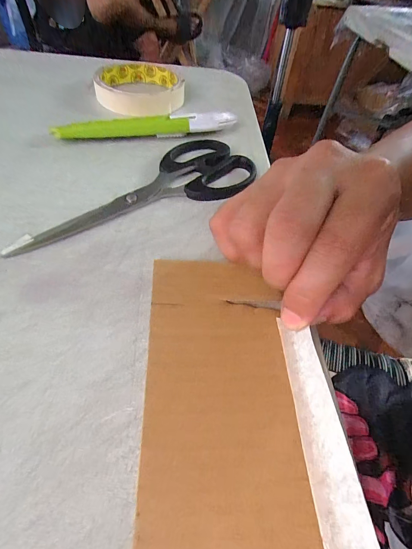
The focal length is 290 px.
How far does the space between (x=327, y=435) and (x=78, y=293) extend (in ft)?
0.44

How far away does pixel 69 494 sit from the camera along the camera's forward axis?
103 millimetres

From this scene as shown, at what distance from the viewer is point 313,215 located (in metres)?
0.12

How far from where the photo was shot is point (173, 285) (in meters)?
0.16

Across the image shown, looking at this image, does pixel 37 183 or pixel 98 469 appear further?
pixel 37 183

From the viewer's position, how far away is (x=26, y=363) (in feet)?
0.43

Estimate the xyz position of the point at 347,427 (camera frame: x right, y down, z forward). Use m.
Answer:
(0.148, 0.159, 0.306)

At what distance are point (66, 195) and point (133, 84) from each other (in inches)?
7.88

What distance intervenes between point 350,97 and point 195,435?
231.9 cm

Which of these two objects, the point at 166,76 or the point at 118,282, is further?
the point at 166,76

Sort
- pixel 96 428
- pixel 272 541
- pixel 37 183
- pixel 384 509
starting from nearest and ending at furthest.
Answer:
pixel 272 541 → pixel 96 428 → pixel 37 183 → pixel 384 509

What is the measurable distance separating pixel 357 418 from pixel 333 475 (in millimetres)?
245

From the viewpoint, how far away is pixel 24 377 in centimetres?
12.7

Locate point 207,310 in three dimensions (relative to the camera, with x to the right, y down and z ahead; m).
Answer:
(0.001, 0.019, 0.150)

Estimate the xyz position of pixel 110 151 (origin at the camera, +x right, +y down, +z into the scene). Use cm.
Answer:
(-7.8, -10.1, 23.9)

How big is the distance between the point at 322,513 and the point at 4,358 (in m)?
0.14

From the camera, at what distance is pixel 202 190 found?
212 mm

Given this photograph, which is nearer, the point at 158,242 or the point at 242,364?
the point at 242,364

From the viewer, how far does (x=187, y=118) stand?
0.827 feet

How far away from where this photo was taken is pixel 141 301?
156 millimetres

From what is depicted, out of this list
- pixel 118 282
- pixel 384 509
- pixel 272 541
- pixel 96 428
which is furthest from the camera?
pixel 384 509

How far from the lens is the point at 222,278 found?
164 millimetres
